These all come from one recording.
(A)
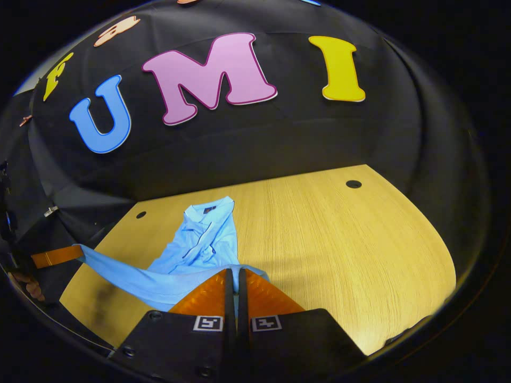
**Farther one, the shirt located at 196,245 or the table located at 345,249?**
The shirt

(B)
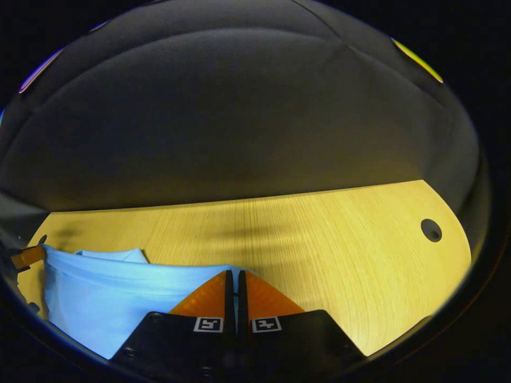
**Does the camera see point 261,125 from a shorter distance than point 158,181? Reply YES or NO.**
YES

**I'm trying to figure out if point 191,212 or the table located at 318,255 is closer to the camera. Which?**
The table located at 318,255

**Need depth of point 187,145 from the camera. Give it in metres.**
0.159 m

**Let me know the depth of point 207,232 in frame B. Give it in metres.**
0.207 m

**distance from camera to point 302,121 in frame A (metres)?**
0.481 m

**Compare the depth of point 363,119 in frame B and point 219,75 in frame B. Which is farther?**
Point 363,119 in frame B

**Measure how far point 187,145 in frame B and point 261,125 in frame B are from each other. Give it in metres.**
0.077 m

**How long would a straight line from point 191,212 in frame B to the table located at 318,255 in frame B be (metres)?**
0.185 m

